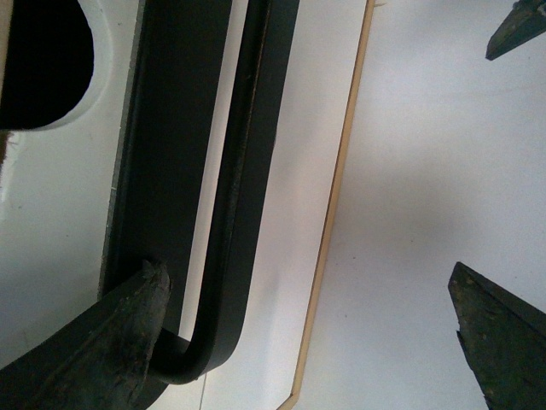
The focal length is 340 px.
In this picture, how far from the camera is the drawer at (51, 214)?
=> ~8.0 cm
The gripper tips — how far from the long black bar handle at (231, 196)?
=> ~3.6 cm
What left-right shift would put the TCP in line with the drawer at (51, 214)?
=> left 6.3 cm
What's the gripper-frame vertical offset between the gripper's line and the drawer at (51, 214)?
=> up 2.6 cm
